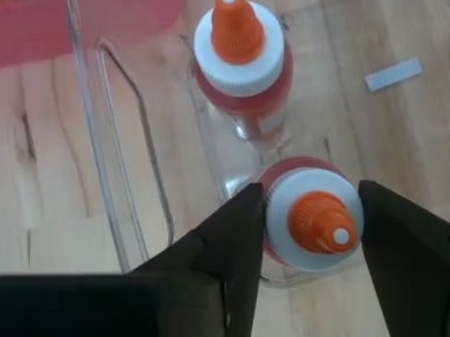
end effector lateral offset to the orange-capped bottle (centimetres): left by 0.3
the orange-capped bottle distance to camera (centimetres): 9.1
